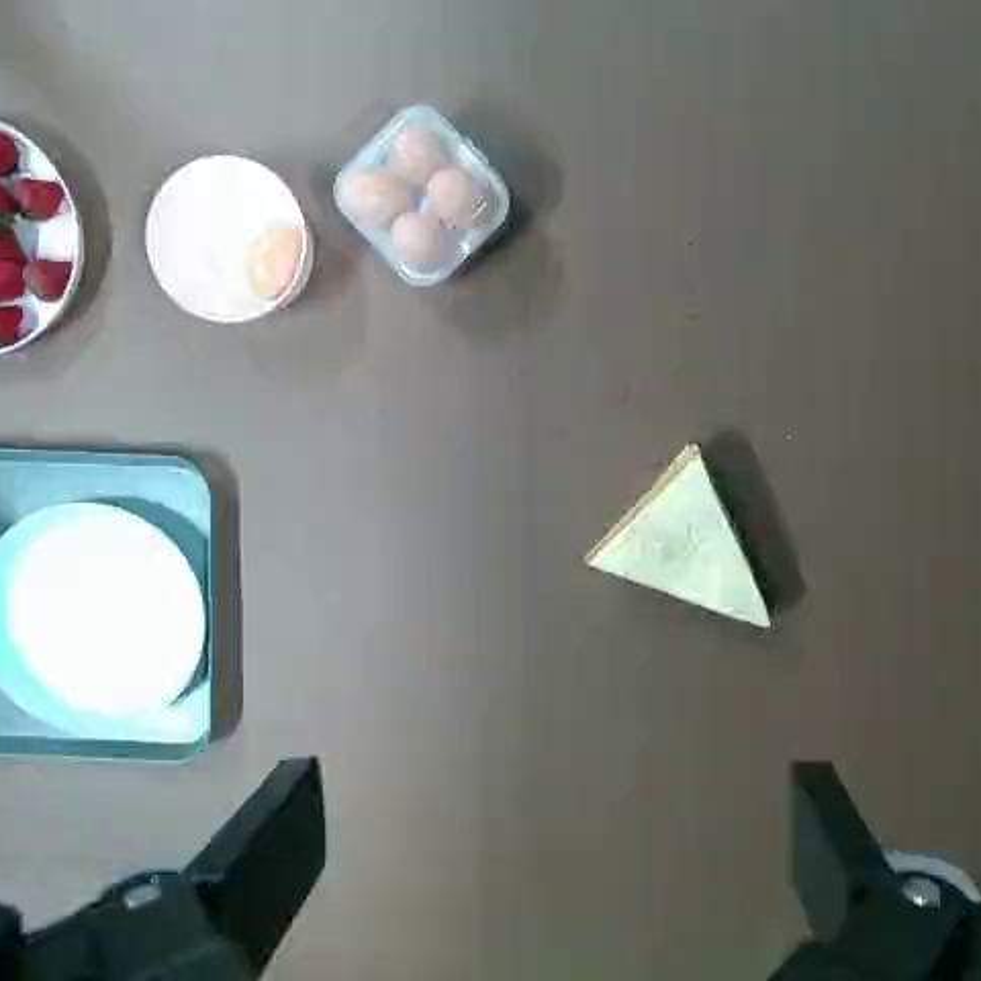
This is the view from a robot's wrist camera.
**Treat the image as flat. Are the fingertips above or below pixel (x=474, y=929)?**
above

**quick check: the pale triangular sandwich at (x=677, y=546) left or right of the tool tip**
right

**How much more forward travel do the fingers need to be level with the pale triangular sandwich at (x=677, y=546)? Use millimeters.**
423 mm

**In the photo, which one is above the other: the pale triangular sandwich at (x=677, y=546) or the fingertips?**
the pale triangular sandwich at (x=677, y=546)

